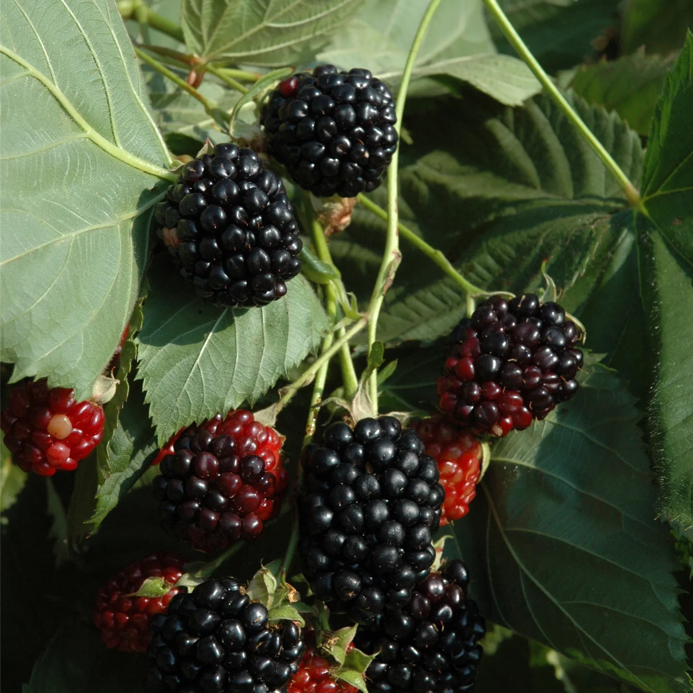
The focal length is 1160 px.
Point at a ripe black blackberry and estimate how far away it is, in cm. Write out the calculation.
Location: (368, 516)
Edges: (361, 623), (375, 419)
Apparent span = √((375 − 361)² + (623 − 419)²) = 204 px
Real span ≈ 2.9 cm
Distance from the camera = focal length × real span / apparent span = 1160 × 2.9 / 204 = 16.5 cm
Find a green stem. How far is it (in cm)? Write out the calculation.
Location: (332, 296)
Edges: (314, 218), (352, 395)
Apparent span = √((352 − 314)² + (395 − 218)²) = 181 px
Real span ≈ 2.9 cm
Distance from the camera = focal length × real span / apparent span = 1160 × 2.9 / 181 = 18.6 cm
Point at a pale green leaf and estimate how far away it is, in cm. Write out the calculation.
Location: (217, 348)
Edges: (137, 371), (326, 317)
Apparent span = √((326 − 137)² + (371 − 317)²) = 197 px
Real span ≈ 3.0 cm
Distance from the camera = focal length × real span / apparent span = 1160 × 3.0 / 197 = 17.7 cm
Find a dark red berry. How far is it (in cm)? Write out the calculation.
Location: (132, 609)
Edges: (105, 644), (168, 553)
Apparent span = √((168 − 105)² + (644 − 553)²) = 111 px
Real span ≈ 1.7 cm
Distance from the camera = focal length × real span / apparent span = 1160 × 1.7 / 111 = 17.8 cm
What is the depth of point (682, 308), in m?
0.20
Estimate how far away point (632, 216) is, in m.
0.21
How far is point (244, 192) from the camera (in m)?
0.17
